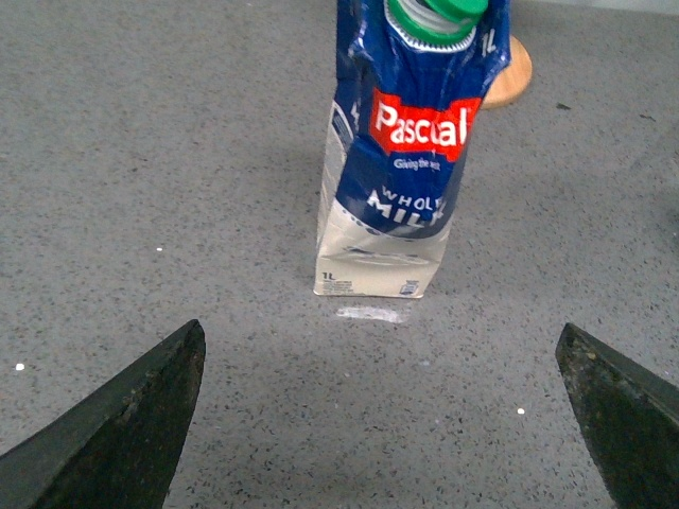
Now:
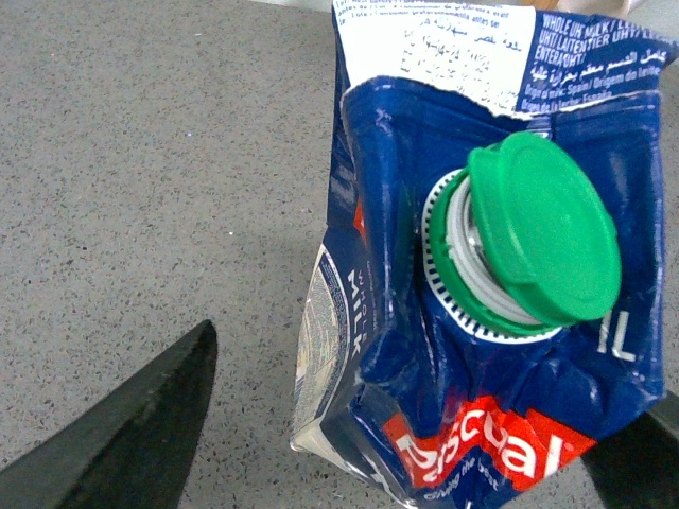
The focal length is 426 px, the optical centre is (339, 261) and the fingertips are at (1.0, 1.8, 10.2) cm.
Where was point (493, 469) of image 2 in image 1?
[437, 158]
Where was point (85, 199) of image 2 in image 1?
[143, 126]
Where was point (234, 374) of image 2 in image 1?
[268, 244]
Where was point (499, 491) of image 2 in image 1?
[441, 170]
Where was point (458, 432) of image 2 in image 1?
[414, 129]
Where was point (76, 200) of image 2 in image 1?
[136, 127]
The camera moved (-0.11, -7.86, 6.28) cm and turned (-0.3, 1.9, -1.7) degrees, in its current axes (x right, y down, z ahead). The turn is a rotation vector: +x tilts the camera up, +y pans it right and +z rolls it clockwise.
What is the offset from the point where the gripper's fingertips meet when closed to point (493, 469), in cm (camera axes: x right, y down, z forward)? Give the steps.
In image 1: (437, 158)
Lens distortion: small
Without the rotation = (437, 158) rotated by (0.3, -1.9, 1.7) degrees = (425, 159)
Parallax in y = 159 - 469 = -310 px
Pixels from centre = 159 - 261 = -102 px
Depth = (focal length * move down - pixels from centre * move ahead) / parallax = (426 * (-7.86) - (-102) * 6.28) / (-310) = (-3348.36 - (-640.56)) / (-310) = -2707.8 / (-310) = 8.7 cm
Right of the camera = (x - centre x) * depth / focal length = (493 - 339) * 8.7 / 426 = 3.1 cm
Down from the camera = (y - centre y) * depth / focal length = (469 - 261) * 8.7 / 426 = 4.2 cm
Offset = (right, down, depth) - fingertips = (3.1, 4.2, 8.7) - (1.0, 1.8, 10.2) = (2.1, 2.4, -1.5) cm
Would closing now pinch that exact spot? maybe
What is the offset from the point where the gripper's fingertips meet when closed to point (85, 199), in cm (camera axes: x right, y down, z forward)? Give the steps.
In image 1: (143, 126)
Lens distortion: small
Without the rotation = (143, 126) rotated by (0.3, -1.9, 1.7) degrees = (129, 115)
Parallax in y = 115 - 199 = -84 px
Pixels from centre = 115 - 261 = -146 px
Depth = (focal length * move down - pixels from centre * move ahead) / parallax = (426 * (-7.86) - (-146) * 6.28) / (-84) = (-3348.36 - (-916.88)) / (-84) = -2431.48 / (-84) = 28.9 cm
Right of the camera ~ -17.4 cm
Down from the camera ~ -4.2 cm
Offset = (right, down, depth) - fingertips = (-17.4, -4.2, 28.9) - (1.0, 1.8, 10.2) = (-18.4, -6.0, 18.7) cm
Would closing now pinch that exact spot? no
